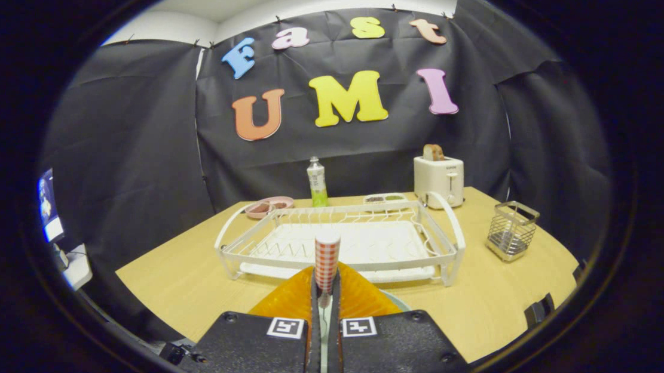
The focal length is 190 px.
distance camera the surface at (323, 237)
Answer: About 10 cm from the camera.
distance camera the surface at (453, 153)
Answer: About 82 cm from the camera.
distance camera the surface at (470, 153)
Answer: About 80 cm from the camera.
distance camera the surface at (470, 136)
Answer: About 78 cm from the camera.
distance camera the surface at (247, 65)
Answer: About 83 cm from the camera.
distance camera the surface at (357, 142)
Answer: About 89 cm from the camera.
